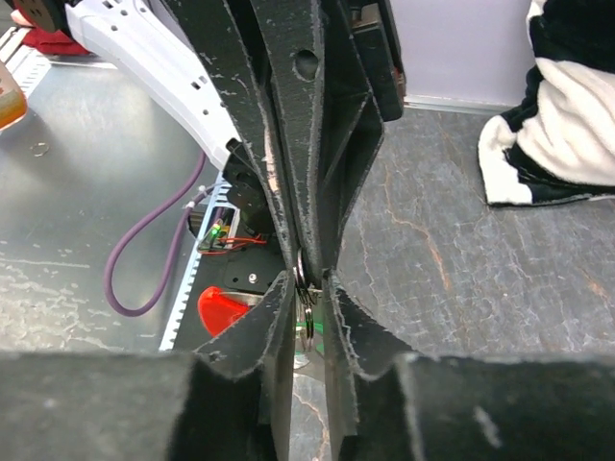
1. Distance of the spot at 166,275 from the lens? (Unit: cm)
47.3
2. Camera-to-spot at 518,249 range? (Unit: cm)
48.8
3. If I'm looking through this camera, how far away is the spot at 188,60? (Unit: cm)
38.7
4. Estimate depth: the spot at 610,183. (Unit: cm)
48.6
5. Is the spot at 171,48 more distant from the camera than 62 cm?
no
